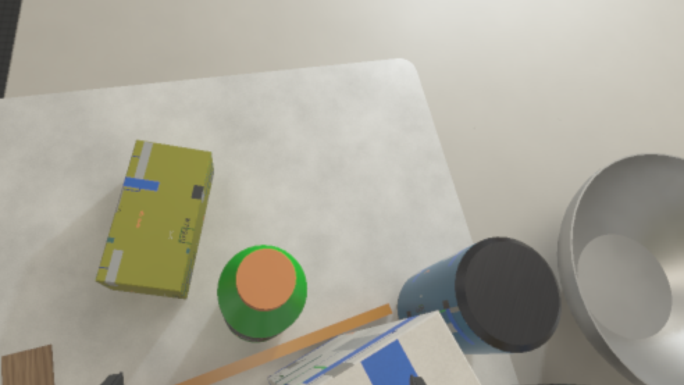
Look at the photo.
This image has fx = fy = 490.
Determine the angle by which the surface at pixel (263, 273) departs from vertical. about 90°
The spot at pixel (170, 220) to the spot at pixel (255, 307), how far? about 13 centimetres
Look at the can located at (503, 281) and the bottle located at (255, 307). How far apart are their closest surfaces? about 8 centimetres
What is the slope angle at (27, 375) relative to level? about 0°
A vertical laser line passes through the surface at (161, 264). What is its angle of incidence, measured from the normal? about 0°
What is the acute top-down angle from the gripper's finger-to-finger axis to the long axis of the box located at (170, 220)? about 84°
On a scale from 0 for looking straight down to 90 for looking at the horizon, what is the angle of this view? about 22°
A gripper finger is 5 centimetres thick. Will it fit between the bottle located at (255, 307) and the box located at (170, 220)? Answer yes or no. no
